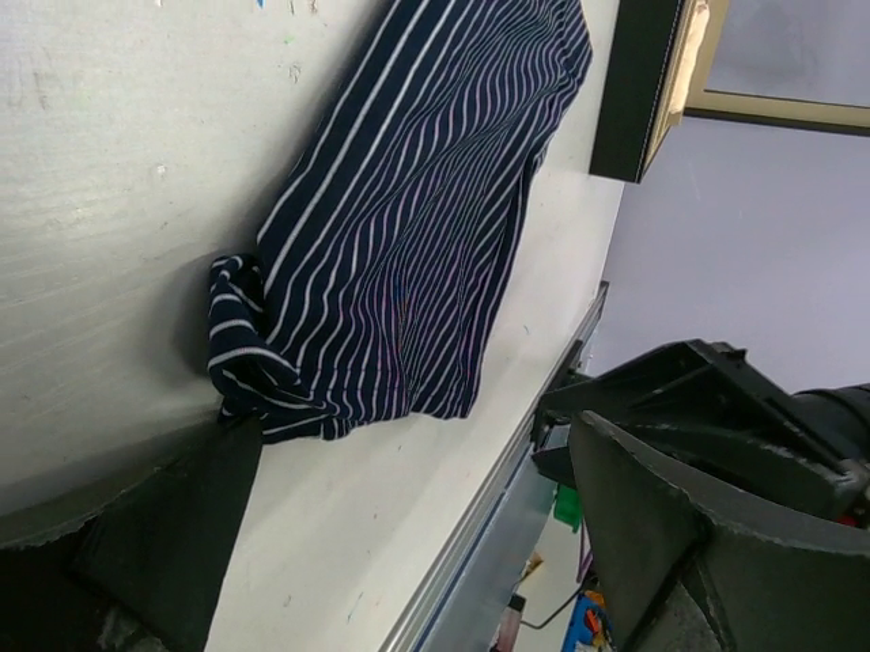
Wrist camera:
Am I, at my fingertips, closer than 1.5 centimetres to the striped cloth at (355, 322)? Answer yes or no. No.
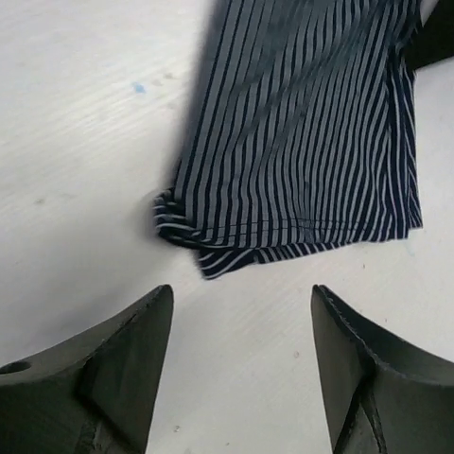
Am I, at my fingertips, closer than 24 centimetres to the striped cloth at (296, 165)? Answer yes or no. Yes.
